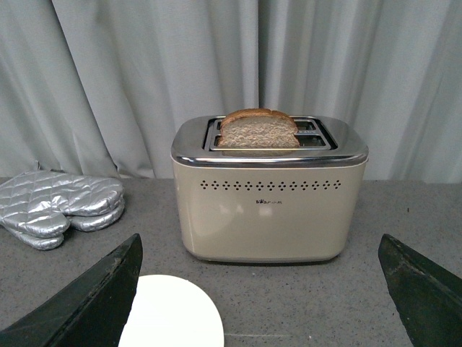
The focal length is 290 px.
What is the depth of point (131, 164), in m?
0.63
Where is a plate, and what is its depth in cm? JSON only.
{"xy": [174, 314], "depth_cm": 36.1}
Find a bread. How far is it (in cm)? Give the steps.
Pixel: (259, 129)
Edges: (220, 128), (297, 128)
Apparent span = 297 - 220 = 77 px
True span ≈ 9.5 cm
Depth = focal length · true span / apparent span = 290 · 9.5 / 77 = 35.8 cm
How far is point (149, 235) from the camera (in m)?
0.49
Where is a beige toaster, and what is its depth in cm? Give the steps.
Pixel: (268, 205)
Edges: (175, 189), (358, 190)
Apparent span = √((358 - 175)² + (190 - 189)²) = 183 px
True span ≈ 23.5 cm
Depth = focal length · true span / apparent span = 290 · 23.5 / 183 = 37.2 cm
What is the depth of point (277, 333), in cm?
34.2
